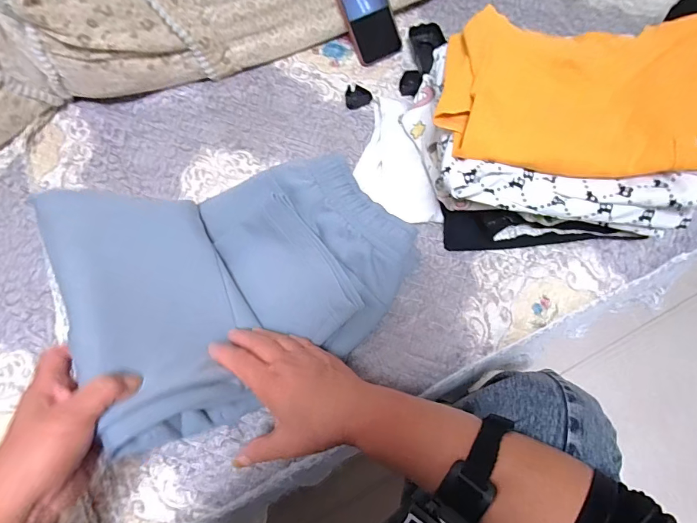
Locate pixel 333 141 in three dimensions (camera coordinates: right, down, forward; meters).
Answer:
(-0.019, -0.170, 0.588)

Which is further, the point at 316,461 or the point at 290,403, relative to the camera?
the point at 316,461

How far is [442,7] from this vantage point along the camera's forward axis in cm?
68.2

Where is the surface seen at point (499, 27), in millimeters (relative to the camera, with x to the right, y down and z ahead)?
(164, -249, 431)

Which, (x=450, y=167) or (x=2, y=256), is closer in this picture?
(x=450, y=167)

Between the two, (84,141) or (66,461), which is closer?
(66,461)

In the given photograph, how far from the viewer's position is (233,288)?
47.3 centimetres

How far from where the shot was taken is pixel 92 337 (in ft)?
1.20

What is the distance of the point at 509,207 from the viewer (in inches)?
15.83

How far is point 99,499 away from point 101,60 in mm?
550

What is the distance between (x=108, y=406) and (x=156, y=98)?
507mm

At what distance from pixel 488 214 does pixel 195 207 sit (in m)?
0.37

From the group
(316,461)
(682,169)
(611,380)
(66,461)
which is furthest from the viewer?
(611,380)

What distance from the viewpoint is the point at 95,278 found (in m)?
0.42

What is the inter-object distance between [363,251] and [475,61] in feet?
0.77

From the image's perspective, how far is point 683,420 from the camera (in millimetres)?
748

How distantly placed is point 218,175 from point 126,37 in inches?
8.24

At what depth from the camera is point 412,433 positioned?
29.9cm

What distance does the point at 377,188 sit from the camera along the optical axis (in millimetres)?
530

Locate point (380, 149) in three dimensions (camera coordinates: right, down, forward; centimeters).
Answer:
(4.6, -15.0, 54.8)

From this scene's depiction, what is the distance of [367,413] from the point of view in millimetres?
314

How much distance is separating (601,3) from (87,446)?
2.854 ft

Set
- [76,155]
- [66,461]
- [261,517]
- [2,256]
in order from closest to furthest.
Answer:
1. [66,461]
2. [261,517]
3. [2,256]
4. [76,155]
